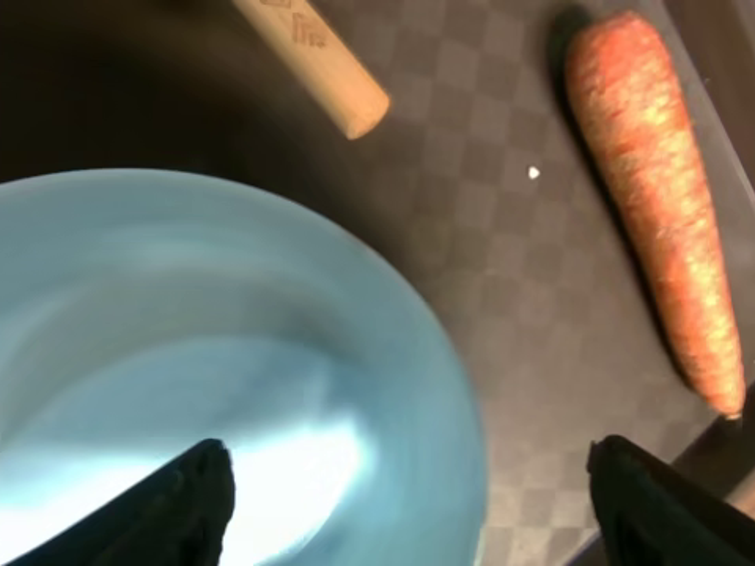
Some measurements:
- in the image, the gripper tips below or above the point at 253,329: below
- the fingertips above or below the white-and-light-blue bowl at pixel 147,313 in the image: below
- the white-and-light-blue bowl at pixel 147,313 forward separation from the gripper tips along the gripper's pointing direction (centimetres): 2.8
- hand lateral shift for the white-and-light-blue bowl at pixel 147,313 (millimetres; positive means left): +57
